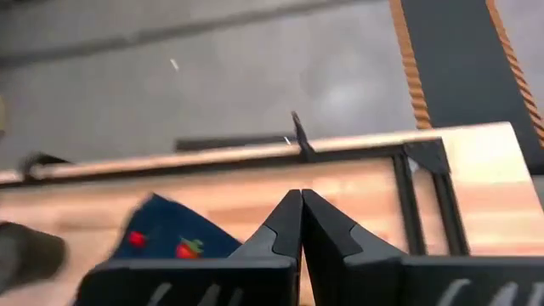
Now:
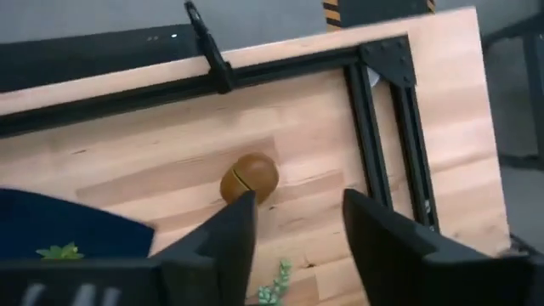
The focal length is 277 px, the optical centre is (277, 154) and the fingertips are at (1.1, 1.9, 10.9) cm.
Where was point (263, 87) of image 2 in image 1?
[333, 165]
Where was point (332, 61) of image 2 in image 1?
[382, 151]
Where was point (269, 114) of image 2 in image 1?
[335, 182]
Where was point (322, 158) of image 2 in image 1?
[372, 219]
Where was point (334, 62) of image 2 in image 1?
[383, 152]
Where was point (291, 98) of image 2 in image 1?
[353, 174]
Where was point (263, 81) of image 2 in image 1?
[332, 160]
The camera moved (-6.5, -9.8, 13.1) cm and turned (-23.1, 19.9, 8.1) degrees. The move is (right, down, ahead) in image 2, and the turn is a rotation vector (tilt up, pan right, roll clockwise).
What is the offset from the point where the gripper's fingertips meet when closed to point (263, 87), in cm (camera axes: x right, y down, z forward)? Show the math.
In image 1: (333, 165)
Lens distortion: small
With the camera's turn undone = (333, 165) rotated by (23.1, -19.9, -8.1) degrees = (228, 47)
Disparity in y = 47 - 87 = -40 px
Pixels from centre = 47 - 154 = -107 px
Depth = (focal length * move down - pixels from centre * move ahead) / disparity = (277 * (-9.8) - (-107) * 13.1) / (-40) = (-2714.6 - (-1401.7)) / (-40) = -1312.9 / (-40) = 32.8 cm
Right of the camera = (x - centre x) * depth / focal length = (263 - 277) * 32.8 / 277 = -1.7 cm
Down from the camera = (y - centre y) * depth / focal length = (87 - 154) * 32.8 / 277 = -7.9 cm
From the fingertips = (right, down, depth) - fingertips = (-1.7, -7.9, 32.8) - (1.1, 1.9, 10.9) = (-2.8, -9.8, 21.9) cm
If I closed now, would that point be between the fingertips? no
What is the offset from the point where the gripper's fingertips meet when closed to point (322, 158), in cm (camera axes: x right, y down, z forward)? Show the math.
In image 1: (372, 219)
Lens distortion: small
With the camera's turn undone = (372, 219) rotated by (23.1, -19.9, -8.1) degrees = (271, 98)
Disparity in y = 98 - 158 = -60 px
Pixels from centre = 98 - 154 = -56 px
Depth = (focal length * move down - pixels from centre * move ahead) / disparity = (277 * (-9.8) - (-56) * 13.1) / (-60) = (-2714.6 - (-733.6)) / (-60) = -1981 / (-60) = 33.0 cm
Right of the camera = (x - centre x) * depth / focal length = (322 - 277) * 33.0 / 277 = 5.4 cm
Down from the camera = (y - centre y) * depth / focal length = (158 - 154) * 33.0 / 277 = 0.5 cm
From the fingertips = (right, down, depth) - fingertips = (5.4, 0.5, 33.0) - (1.1, 1.9, 10.9) = (4.3, -1.4, 22.1) cm
If I closed now, would that point be between the fingertips? no
